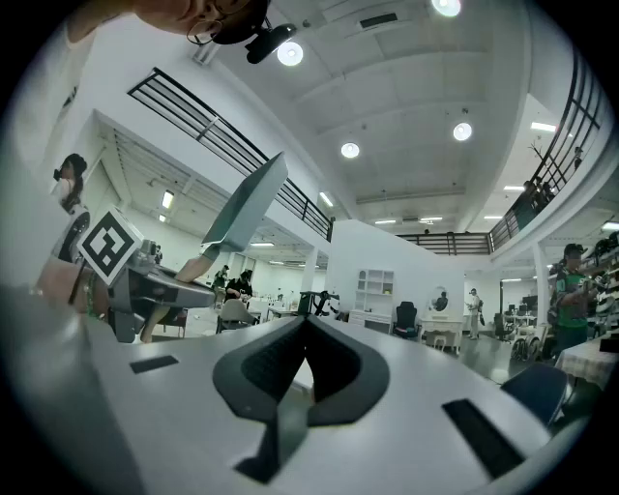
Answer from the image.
closer to camera (the point at (307,270) vs the point at (421,237)): the point at (307,270)
the point at (399,271) distance to camera: 3.5 meters
distance camera to the point at (407,137): 3.6 meters
more distant: the point at (179,218) or the point at (352,205): the point at (352,205)
the point at (397,188) depth from viewpoint: 5.8 meters
dist the point at (407,137) to the point at (399,271): 4.3 meters
est. distance the point at (179,218) to the point at (352,205): 7.5 meters
